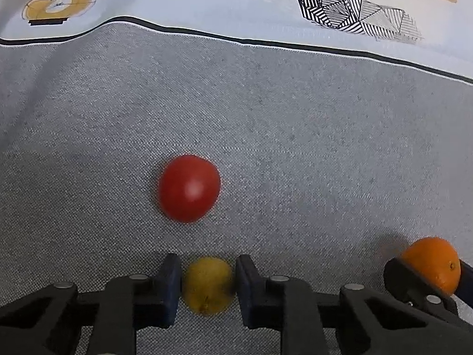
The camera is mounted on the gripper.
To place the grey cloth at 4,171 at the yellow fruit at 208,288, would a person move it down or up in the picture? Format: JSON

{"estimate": "down"}

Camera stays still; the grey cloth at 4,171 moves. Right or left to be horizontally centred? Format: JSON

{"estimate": "right"}

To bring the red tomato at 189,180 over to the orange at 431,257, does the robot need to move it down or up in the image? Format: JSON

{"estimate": "down"}

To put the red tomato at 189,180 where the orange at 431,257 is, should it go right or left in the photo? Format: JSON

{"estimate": "right"}

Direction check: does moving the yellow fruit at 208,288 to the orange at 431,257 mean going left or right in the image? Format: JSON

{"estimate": "right"}

